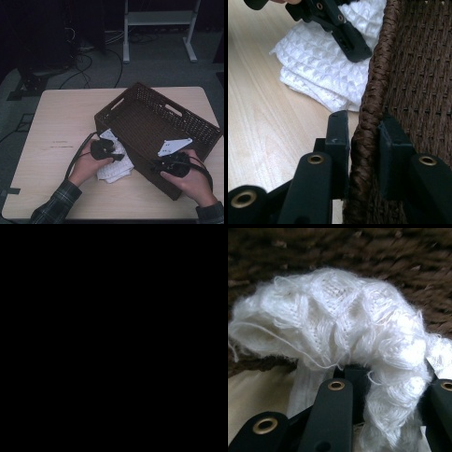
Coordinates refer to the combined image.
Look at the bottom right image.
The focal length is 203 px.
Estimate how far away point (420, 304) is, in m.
0.10
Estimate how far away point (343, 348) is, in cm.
7.3
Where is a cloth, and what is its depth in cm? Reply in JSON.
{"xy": [342, 321], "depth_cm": 6.8}
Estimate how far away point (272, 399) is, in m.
0.13
